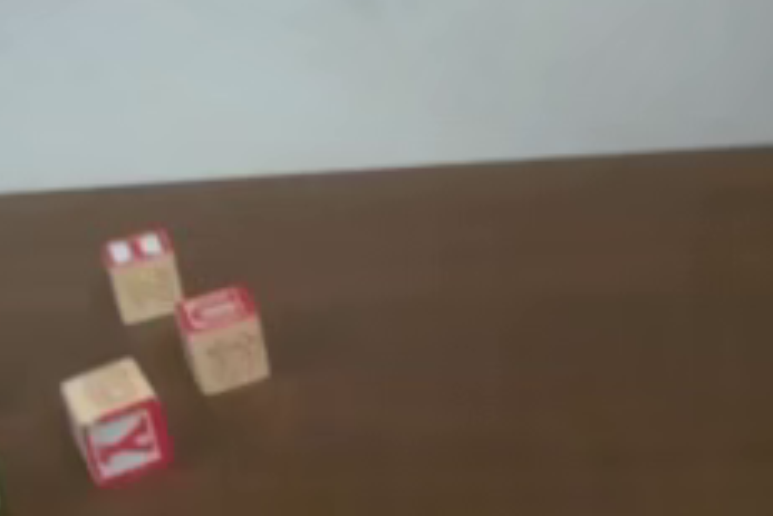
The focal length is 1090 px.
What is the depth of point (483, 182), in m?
0.608
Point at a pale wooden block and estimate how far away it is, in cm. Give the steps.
Position in the image: (135, 256)
Endpoints: (133, 235), (154, 317)
Apparent span = sqrt((154 - 133)^2 + (317 - 235)^2) = 85 px
Real span ≈ 3.9 cm
Depth = focal length * real span / apparent span = 1090 * 3.9 / 85 = 50.0 cm
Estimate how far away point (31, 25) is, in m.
0.621
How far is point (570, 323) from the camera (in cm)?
46.7
